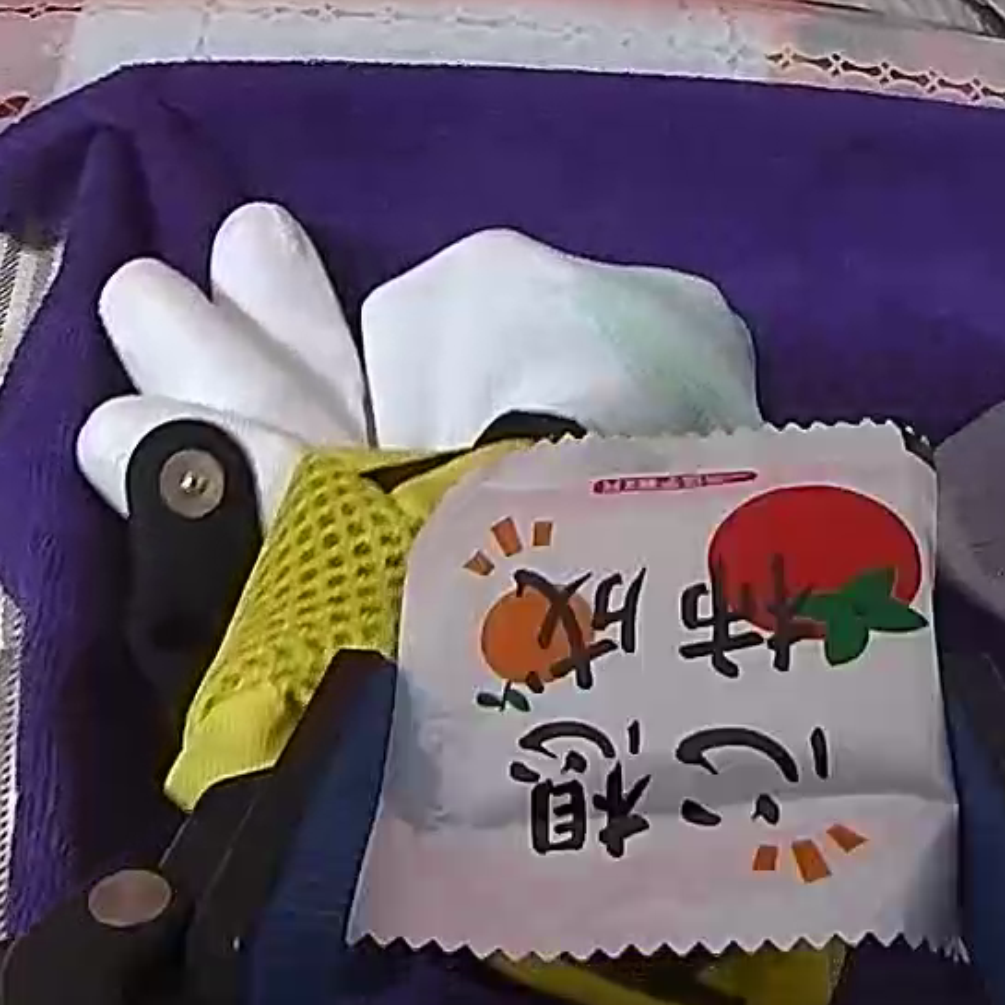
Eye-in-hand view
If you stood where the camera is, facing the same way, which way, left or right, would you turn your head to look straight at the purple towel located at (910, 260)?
Right.
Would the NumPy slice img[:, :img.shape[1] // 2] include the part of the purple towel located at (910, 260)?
No.
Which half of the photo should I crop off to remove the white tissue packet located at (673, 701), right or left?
Right.
